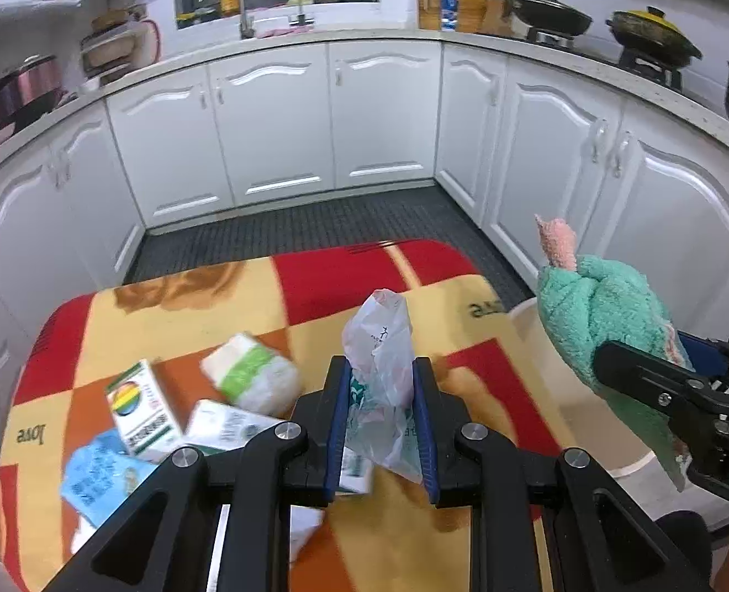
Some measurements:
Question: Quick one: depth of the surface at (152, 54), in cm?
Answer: Roughly 115.7 centimeters from the viewpoint.

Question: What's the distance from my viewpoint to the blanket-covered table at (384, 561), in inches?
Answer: Close to 6.6 inches.

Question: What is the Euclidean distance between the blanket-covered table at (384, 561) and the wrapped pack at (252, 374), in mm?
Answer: Around 169 millimeters.

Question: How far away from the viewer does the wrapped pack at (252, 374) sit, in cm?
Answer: 25.3 centimeters, roughly.

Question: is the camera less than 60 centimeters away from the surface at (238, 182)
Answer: no

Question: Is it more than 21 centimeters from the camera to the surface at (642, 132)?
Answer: yes

